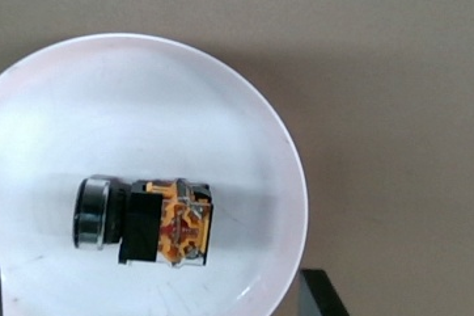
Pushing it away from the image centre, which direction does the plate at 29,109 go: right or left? left
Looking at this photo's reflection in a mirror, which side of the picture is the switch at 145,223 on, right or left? right
